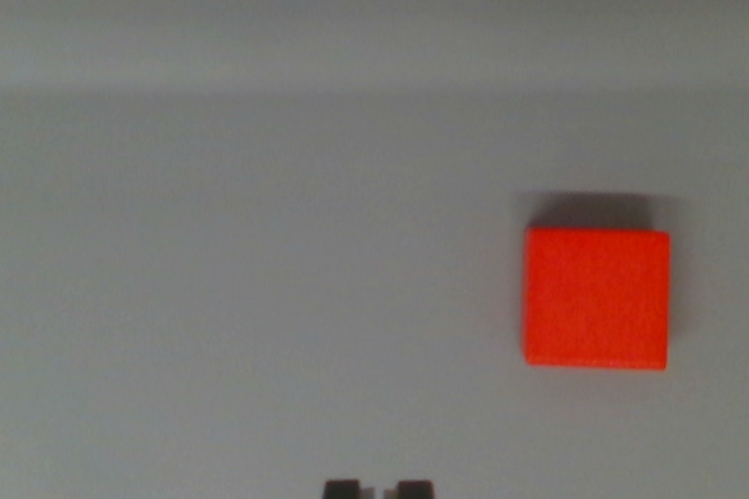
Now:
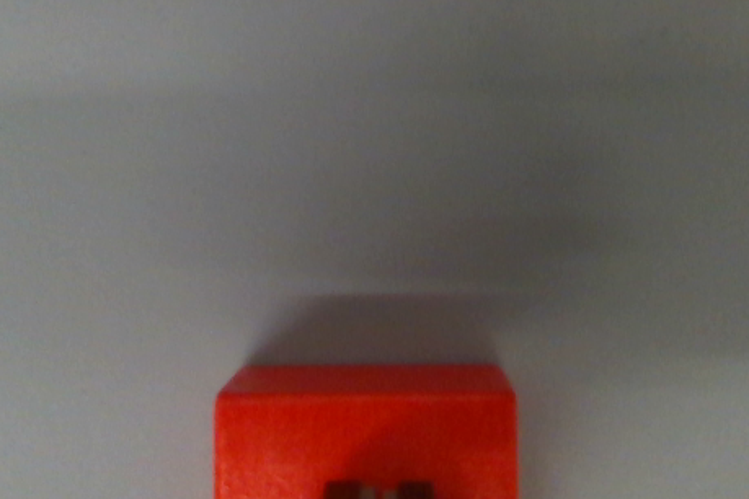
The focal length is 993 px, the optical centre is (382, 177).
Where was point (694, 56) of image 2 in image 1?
out of view
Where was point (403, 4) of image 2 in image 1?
[613, 53]
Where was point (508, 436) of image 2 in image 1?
[664, 252]
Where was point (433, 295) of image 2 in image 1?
[621, 195]
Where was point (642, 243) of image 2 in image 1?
[726, 174]
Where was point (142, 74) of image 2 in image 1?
[484, 82]
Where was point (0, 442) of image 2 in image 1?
[409, 256]
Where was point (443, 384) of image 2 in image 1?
[631, 231]
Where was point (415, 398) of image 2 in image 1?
[622, 233]
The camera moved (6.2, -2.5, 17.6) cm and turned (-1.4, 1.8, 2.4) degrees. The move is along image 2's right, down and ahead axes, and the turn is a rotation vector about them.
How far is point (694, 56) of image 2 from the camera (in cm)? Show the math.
Same point in image 1: out of view, so can't triangulate
Depth ≈ 16.3 cm
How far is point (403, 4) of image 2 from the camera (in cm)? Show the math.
Same point in image 1: (613, 53)
Lens distortion: small
Without the rotation = (613, 53) rotated by (1.4, -1.8, -2.4) degrees = (575, 20)
Parallax in x = 575 − 403 = 172 px
Pixels from centre = 575 − 382 = 193 px
Depth = (focal length × move right − pixels from centre × move ahead) / parallax = (993 × 6.2 − 193 × 17.6) / 172 = (6156.6 − 3396.8) / 172 = 2759.8 / 172 = 16.0 cm
